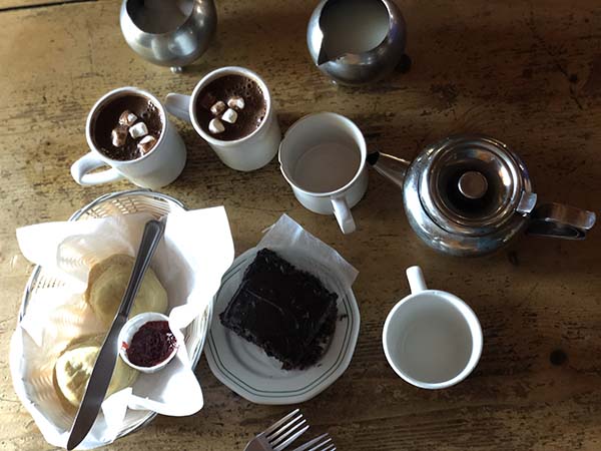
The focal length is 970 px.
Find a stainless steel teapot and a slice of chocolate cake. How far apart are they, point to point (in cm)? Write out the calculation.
Stainless steel teapot: at (476, 197), depth ≈ 83.7 cm
Slice of chocolate cake: at (282, 311), depth ≈ 89.1 cm
Offset in the image plane ≈ 19.8 cm
Depth offset = 89.1 - 83.7 = 5.4 cm
Distance = √(offset in the image plane² + depth offset²) = √(19.8² + 5.4²) = 20.5 cm
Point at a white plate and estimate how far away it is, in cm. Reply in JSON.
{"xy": [266, 369], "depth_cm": 90.5}
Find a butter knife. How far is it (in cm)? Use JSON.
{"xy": [111, 340], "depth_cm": 86.7}
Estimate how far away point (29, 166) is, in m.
0.98
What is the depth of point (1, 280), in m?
0.95
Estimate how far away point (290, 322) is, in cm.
88.9
